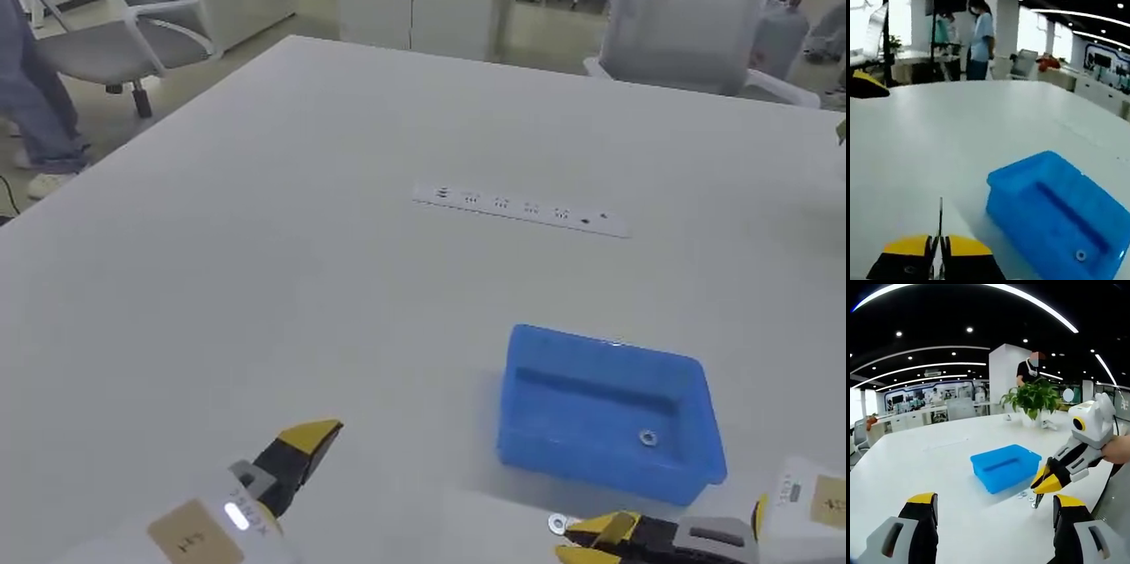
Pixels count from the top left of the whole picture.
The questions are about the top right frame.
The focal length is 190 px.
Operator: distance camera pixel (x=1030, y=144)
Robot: ~38cm.
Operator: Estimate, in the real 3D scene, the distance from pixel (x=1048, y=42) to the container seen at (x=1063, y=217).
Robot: ~647cm.
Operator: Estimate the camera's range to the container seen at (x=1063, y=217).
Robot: ~22cm.
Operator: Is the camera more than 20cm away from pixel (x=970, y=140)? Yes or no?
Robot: Yes.
